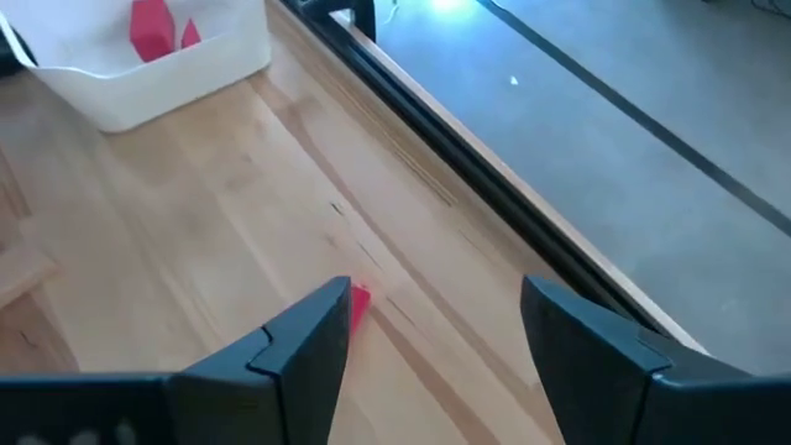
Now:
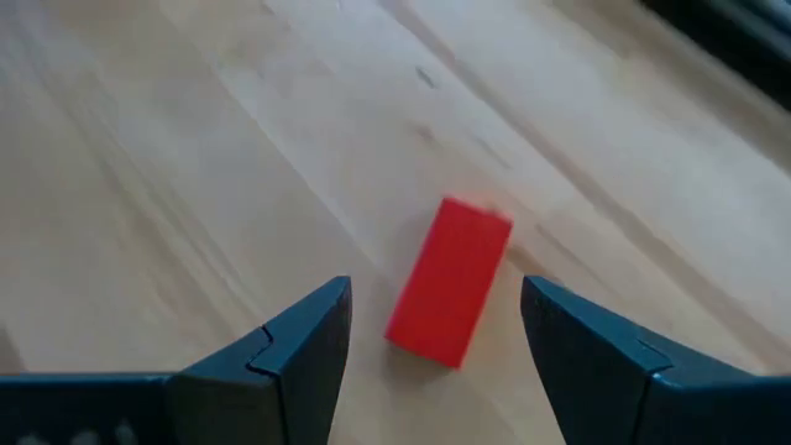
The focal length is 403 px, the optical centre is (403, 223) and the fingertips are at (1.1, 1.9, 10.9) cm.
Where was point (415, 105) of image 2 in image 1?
[328, 223]
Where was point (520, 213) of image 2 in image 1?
[378, 288]
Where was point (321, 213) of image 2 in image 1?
[269, 285]
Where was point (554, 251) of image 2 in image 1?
[396, 312]
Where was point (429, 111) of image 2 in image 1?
[336, 227]
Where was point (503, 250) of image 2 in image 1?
[368, 310]
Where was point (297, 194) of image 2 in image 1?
[256, 274]
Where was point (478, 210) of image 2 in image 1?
[352, 286]
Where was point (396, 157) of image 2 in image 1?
[313, 253]
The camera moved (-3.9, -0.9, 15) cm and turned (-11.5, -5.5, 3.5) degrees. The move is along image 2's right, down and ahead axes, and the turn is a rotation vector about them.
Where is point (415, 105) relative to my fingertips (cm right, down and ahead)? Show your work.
Match in image 1: (328, 223)
Lens distortion: small
With the camera's turn undone = (328, 223) rotated by (11.5, 5.5, -3.5) degrees = (364, 145)
Parallax in x = 364 - 415 = -51 px
Pixels from centre = 364 - 403 = -39 px
Depth = (focal length * move right - pixels from centre * move ahead) / parallax = (403 * (-3.9) - (-39) * 15) / (-51) = (-1571.7 - (-585)) / (-51) = -986.7 / (-51) = 19.3 cm
Right of the camera = (x - centre x) * depth / focal length = (415 - 403) * 19.3 / 403 = 0.6 cm
Down from the camera = (y - centre y) * depth / focal length = (105 - 223) * 19.3 / 403 = -5.7 cm
Offset = (right, down, depth) - fingertips = (0.6, -5.7, 19.3) - (1.1, 1.9, 10.9) = (-0.5, -7.6, 8.4) cm
Would the fingertips close on that exact spot? no
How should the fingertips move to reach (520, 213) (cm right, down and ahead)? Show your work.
Match in image 1: (378, 288)
Lens distortion: small
With the camera's turn undone = (378, 288) rotated by (11.5, 5.5, -3.5) degrees = (418, 207)
Parallax in x = 418 - 520 = -102 px
Pixels from centre = 418 - 403 = 15 px
Depth = (focal length * move right - pixels from centre * move ahead) / parallax = (403 * (-3.9) - 15 * 15) / (-102) = (-1571.7 - 225) / (-102) = -1796.7 / (-102) = 17.6 cm
Right of the camera = (x - centre x) * depth / focal length = (520 - 403) * 17.6 / 403 = 5.1 cm
Down from the camera = (y - centre y) * depth / focal length = (213 - 223) * 17.6 / 403 = -0.4 cm
Offset = (right, down, depth) - fingertips = (5.1, -0.4, 17.6) - (1.1, 1.9, 10.9) = (4.0, -2.3, 6.7) cm
Would the fingertips close on that exact spot? no
